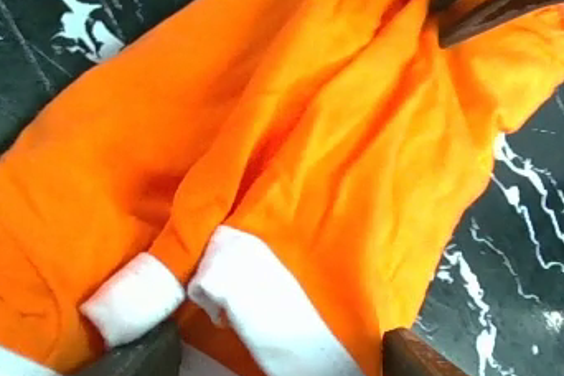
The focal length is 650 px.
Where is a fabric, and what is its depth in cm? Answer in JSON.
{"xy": [264, 173], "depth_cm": 14.0}
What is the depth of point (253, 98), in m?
0.139
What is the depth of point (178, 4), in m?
0.160
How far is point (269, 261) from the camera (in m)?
0.133
